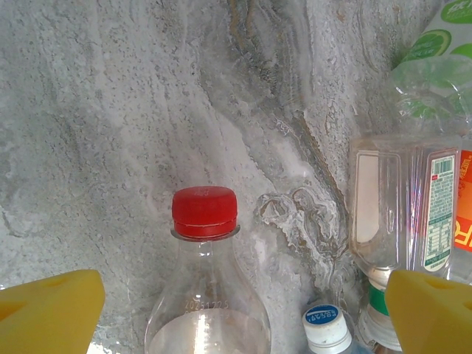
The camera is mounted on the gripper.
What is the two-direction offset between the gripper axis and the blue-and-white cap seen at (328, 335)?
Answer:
Move the gripper 6 cm right and 11 cm down.
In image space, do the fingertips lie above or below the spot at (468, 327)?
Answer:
In the photo, the fingertips are above the spot at (468, 327).
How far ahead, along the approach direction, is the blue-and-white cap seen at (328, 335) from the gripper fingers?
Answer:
Roughly 6 cm ahead of the tips.
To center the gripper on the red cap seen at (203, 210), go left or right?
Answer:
Left, that's it.
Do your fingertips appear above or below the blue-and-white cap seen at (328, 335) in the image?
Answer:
In the image, the fingertips are above the blue-and-white cap seen at (328, 335).
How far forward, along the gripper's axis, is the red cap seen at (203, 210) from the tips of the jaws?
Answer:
Roughly 4 cm ahead of the tips.
